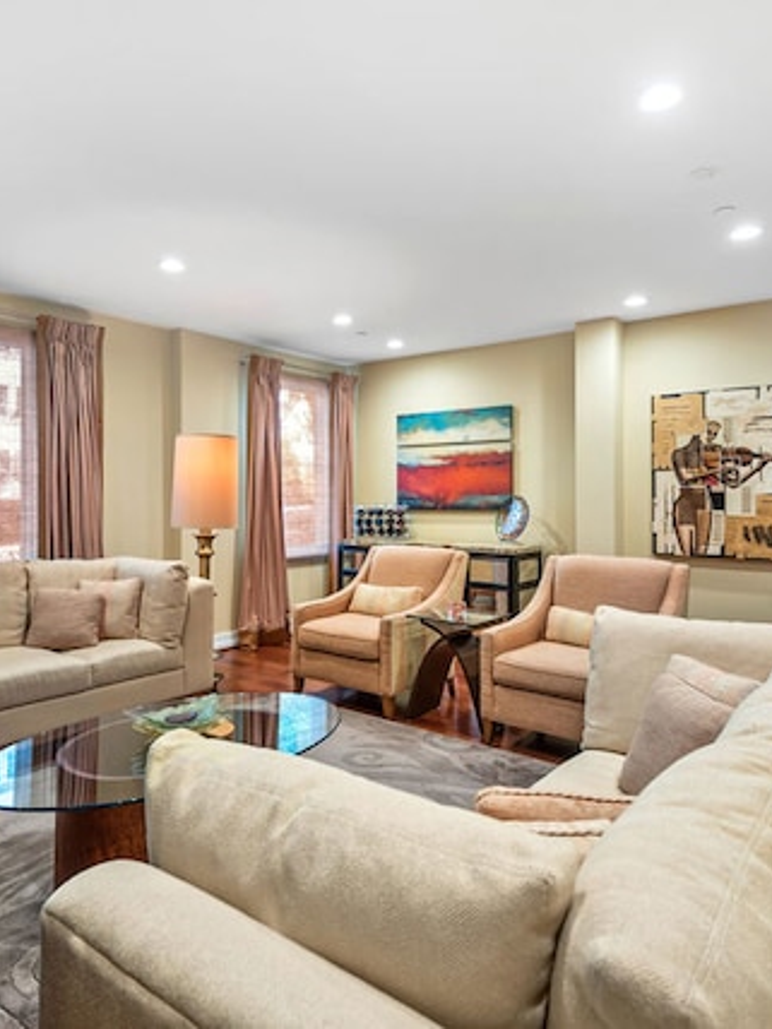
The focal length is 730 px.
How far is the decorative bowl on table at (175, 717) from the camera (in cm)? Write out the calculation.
Endpoints: (129, 717), (230, 718)
Physical size ≈ 36.1 cm
Apparent size = sqrt((230 - 129)^2 + (718 - 717)^2) = 101 px
Distance = focal length * physical size / apparent size = 730 * 36.1 / 101 = 260.9 cm
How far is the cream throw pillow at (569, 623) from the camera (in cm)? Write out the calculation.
Endpoints: (545, 622), (592, 630)
Physical size ≈ 24.0 cm
Apparent size = sqrt((592 - 545)^2 + (630 - 622)^2) = 48 px
Distance = focal length * physical size / apparent size = 730 * 24.0 / 48 = 365.0 cm
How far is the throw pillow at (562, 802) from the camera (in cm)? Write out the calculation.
Endpoints: (474, 802), (624, 810)
Physical size ≈ 27.0 cm
Apparent size = sqrt((624 - 474)^2 + (810 - 802)^2) = 150 px
Distance = focal length * physical size / apparent size = 730 * 27.0 / 150 = 131.4 cm
